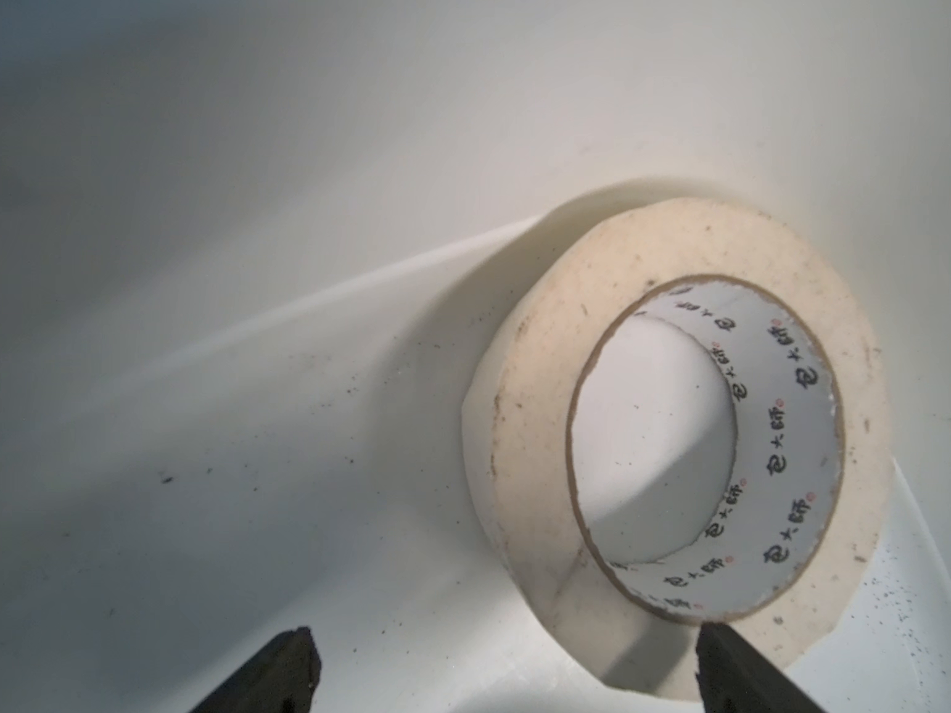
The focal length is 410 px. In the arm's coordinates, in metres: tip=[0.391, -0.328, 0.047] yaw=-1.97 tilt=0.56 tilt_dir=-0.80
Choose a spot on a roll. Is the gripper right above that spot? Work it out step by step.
Roll: pixel (697, 264)
Spot straight below the gripper: (486, 569)
Error right in the picture ~ 0.049 m
Error up in the picture ~ 0.079 m
Picture right, in the arm's axes = (cos(yaw), sin(yaw)) = (cos(-1.97), sin(-1.97)) = (-0.389, -0.921)
Picture up, in the arm's axes = (-sin(yaw), cos(yaw)) = (0.921, -0.389)
Move = error right * picture right + error up * picture up = 0.049 * (-0.389, -0.921) + 0.079 * (0.921, -0.389) = (0.054, -0.076) m
Goal = tip + move = (0.391, -0.328) + (0.054, -0.076) = (0.445, -0.404) m
Distance to move = sqrt(0.054**2 + (-0.076)**2) = 0.093 m
Lined up (within 0.02 m)? 0.093 >= 0.02, so no
